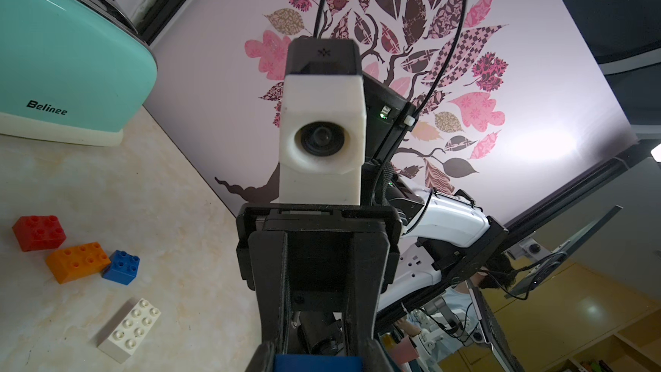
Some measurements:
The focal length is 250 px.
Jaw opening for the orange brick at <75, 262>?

~3.4 cm

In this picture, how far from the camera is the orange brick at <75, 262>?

~29.1 cm

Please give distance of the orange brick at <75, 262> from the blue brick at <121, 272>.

~4.8 cm

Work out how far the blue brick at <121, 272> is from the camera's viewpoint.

~32.8 cm

